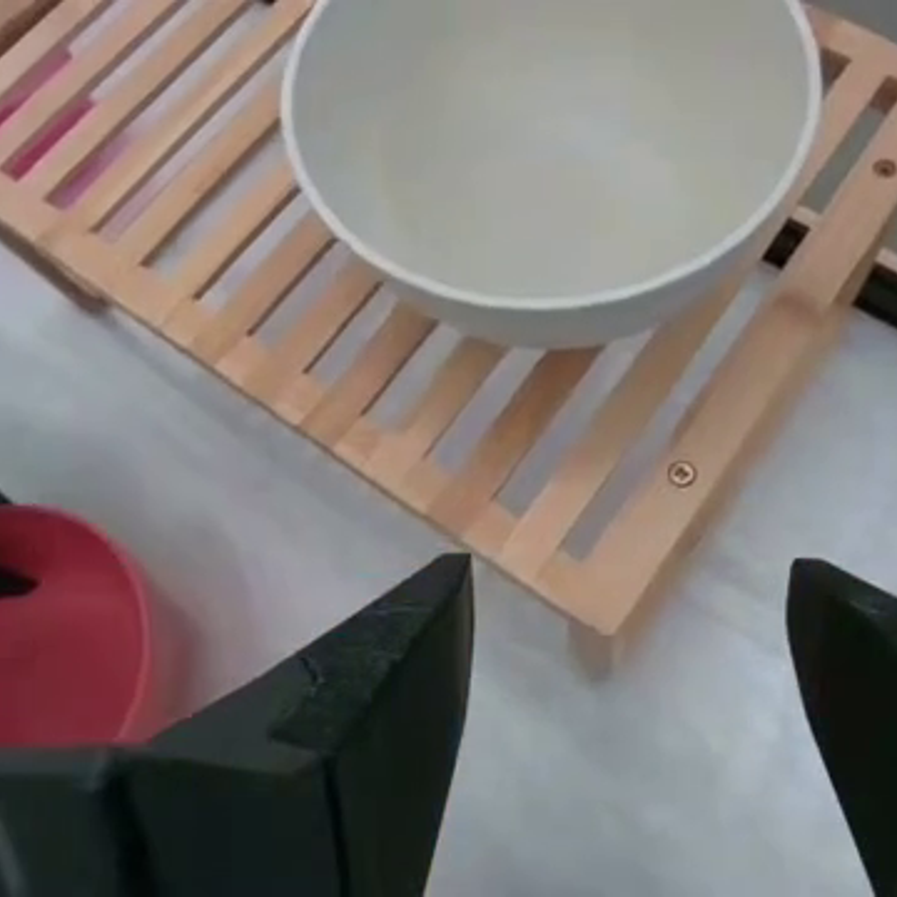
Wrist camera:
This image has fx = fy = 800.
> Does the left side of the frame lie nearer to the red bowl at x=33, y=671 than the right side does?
yes
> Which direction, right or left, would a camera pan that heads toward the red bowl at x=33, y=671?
left
